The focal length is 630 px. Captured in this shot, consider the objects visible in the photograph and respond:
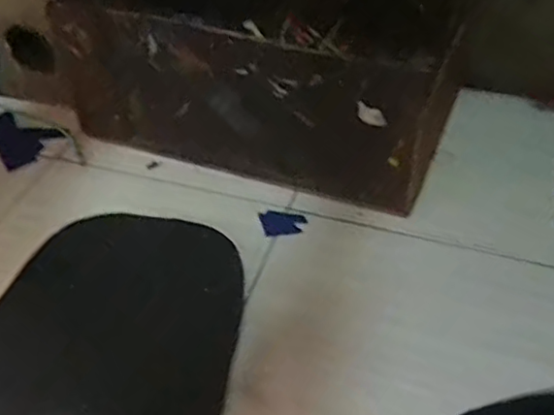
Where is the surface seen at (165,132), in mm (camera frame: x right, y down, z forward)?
(-179, -121, 1019)

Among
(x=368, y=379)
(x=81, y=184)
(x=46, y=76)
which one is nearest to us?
(x=368, y=379)

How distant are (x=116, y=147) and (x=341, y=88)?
0.406 metres

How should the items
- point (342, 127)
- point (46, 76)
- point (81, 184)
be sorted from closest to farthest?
point (342, 127)
point (81, 184)
point (46, 76)

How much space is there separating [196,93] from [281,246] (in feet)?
0.866

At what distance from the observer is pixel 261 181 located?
3.122 ft

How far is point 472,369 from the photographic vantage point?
787mm

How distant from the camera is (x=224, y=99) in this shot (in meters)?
0.925

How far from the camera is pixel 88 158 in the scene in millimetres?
1006

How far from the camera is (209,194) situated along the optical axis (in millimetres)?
931

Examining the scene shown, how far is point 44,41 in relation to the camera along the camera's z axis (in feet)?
3.350

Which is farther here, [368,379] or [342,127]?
[342,127]

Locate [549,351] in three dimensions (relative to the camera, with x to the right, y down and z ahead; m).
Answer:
(0.331, 0.175, 0.759)

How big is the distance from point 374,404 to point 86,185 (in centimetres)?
52.6

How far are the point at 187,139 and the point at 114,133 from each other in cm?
15.6

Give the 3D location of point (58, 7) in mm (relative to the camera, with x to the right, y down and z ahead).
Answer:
(-330, -303, 967)

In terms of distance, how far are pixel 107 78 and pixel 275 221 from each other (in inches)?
14.37

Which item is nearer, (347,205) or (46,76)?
(347,205)

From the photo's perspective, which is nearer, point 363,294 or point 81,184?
point 363,294

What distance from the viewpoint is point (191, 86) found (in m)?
0.938

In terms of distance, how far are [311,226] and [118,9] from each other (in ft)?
1.384

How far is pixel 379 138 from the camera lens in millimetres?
839

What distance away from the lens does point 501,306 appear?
788 mm
